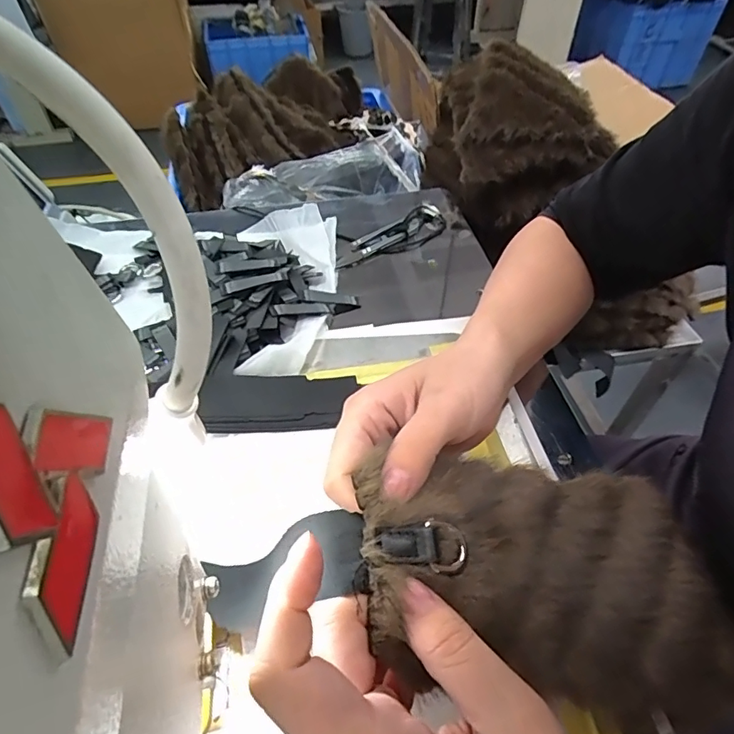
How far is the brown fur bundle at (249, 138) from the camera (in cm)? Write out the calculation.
Edges: (171, 165), (355, 76)
Real size ~ 29.7 cm
Size in pixels = sqrt((355 - 171)**2 + (165 - 76)**2) = 204 px
Focal length ~ 490 px
Distance = focal length * real size / size in pixels = 490 * 29.7 / 204 = 71.3 cm
